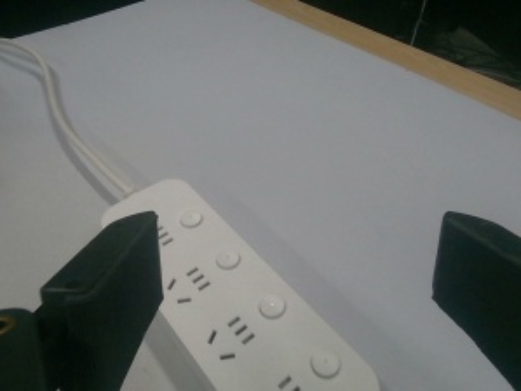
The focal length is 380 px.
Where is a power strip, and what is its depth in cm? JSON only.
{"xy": [277, 365], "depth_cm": 19.3}
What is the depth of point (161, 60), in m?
0.464
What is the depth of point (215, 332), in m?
0.205
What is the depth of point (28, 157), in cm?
34.4
